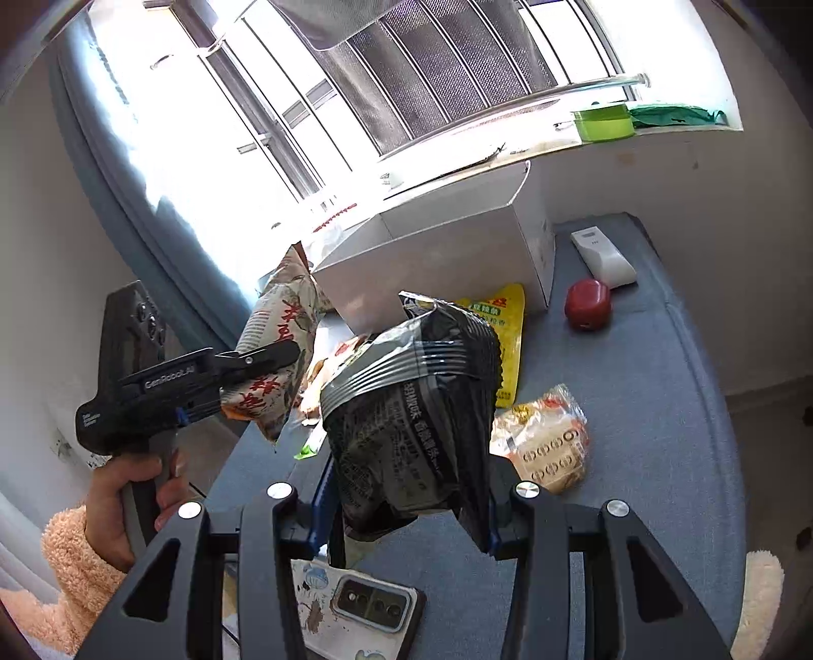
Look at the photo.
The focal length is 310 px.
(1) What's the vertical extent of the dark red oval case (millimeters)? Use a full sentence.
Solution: The dark red oval case rises 27 millimeters from the table.
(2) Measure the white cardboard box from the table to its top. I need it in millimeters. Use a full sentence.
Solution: As it sits, the white cardboard box is 121 millimeters tall.
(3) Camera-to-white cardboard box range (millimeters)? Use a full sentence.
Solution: The distance between the lens and the white cardboard box is 277 millimeters.
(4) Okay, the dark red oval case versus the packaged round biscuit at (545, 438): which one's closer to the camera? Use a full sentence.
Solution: Weighing the dark red oval case against the packaged round biscuit at (545, 438) for camera distance, the nearer is the packaged round biscuit.
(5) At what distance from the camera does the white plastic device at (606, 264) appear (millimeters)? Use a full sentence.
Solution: Looking through the camera, the white plastic device at (606, 264) is about 264 millimeters away.
